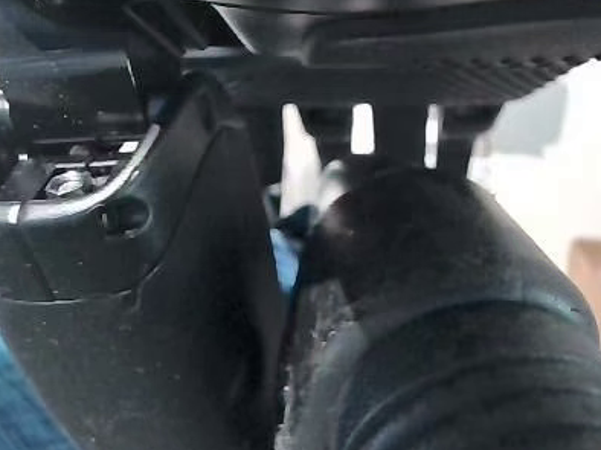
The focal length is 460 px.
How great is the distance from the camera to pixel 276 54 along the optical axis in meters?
0.071

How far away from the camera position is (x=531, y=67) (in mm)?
71

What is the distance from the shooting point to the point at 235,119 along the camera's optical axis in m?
0.078

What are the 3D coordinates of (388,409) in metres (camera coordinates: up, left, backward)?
(-0.026, -0.012, -0.063)

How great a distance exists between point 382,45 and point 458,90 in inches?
0.95

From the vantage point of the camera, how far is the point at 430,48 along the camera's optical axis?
0.064 meters

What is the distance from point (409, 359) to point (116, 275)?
42 mm

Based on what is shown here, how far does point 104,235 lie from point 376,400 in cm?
4.3

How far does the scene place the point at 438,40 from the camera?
0.205 feet

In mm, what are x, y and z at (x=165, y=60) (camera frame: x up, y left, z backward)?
(24, 19, -68)

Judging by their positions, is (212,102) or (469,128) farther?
(469,128)

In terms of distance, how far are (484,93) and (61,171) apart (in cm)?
7.0

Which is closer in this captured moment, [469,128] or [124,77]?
[124,77]

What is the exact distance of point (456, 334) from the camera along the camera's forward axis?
0.066 m

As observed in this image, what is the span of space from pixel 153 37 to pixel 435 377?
0.061 meters

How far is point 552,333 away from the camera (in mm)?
65

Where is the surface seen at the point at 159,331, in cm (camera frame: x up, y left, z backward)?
(-1.5, 1.9, -6.4)

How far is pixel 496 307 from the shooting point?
6.8cm

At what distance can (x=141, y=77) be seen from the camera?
0.064 metres

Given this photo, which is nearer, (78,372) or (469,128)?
(78,372)
